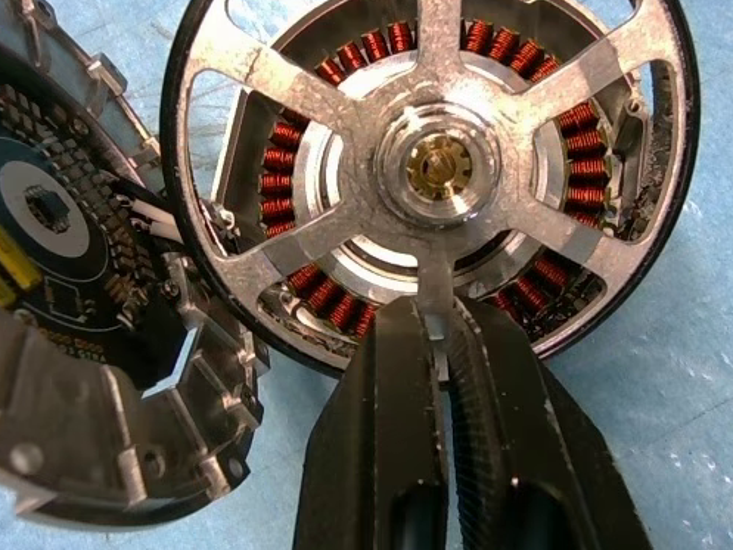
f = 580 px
[request] By what amount is point <111, 22> deeper than point <199, 479>? (in centimetres) A rough figure will do.
[reply] 11
[request] In this image, is the rotor at <429, 145> over 19 cm away from the camera? Write 1 for yes and 0 for no.
[reply] 0
[request] Does point <558, 204> sit beyond the 4.9 cm mark from the camera? Write 1 for yes and 0 for no.
[reply] 1
[request] In terms of depth, which comes first from the camera: point <335, 58> or point <502, 354>?
[reply] point <502, 354>
[request] In three-dimensional space, how far apart are point <199, 479> and the rotor at <429, 145>? (in centimetres) A rough figure will do.
[reply] 6
[request] What's the depth of point <221, 39> in this frame? (in centimetres) A rough figure will do.
[reply] 8
[request] How far into the scene is point <245, 450>, counting from the camera? (in centimetres) A rough figure will do.
[reply] 9
